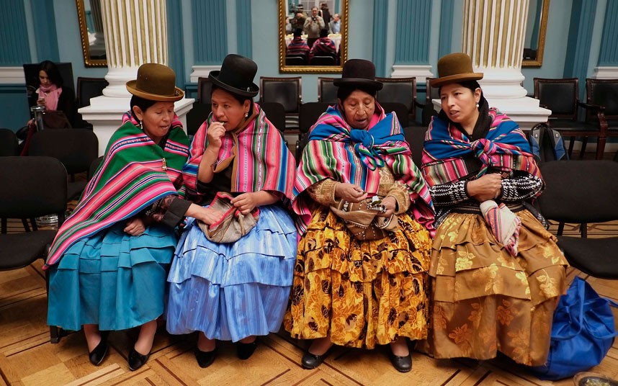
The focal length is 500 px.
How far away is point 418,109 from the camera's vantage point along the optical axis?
278 inches

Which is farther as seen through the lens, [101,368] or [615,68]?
[615,68]

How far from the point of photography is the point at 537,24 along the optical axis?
7137 millimetres

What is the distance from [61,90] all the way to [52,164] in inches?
133

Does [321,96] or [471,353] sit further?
[321,96]

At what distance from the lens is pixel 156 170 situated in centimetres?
246

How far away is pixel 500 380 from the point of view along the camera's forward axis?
7.59 ft

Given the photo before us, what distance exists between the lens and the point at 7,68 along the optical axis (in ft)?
22.4

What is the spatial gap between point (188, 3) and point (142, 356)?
5738 millimetres

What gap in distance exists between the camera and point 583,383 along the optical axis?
2.02 m

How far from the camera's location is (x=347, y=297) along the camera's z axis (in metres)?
2.31

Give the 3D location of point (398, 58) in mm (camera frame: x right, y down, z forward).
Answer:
(1261, -1889, 6992)

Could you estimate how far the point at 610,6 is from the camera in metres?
6.67

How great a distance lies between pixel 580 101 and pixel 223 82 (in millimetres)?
6139

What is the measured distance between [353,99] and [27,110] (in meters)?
6.22

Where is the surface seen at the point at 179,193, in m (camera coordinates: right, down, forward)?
(-0.66, 0.00, 2.54)

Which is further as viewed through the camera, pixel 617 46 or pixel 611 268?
pixel 617 46

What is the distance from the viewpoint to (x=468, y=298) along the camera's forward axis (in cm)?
223

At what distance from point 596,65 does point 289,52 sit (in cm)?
434

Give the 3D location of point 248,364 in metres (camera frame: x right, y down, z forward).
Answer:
(-0.30, 0.84, 2.46)

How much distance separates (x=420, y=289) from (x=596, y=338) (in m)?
0.81
